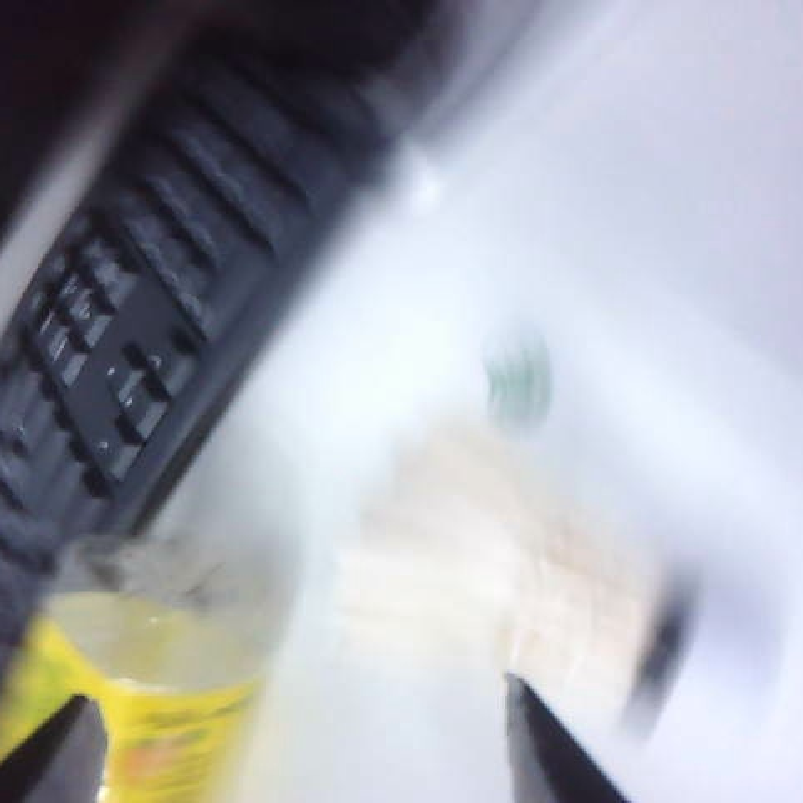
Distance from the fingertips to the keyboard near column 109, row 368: 207 mm.
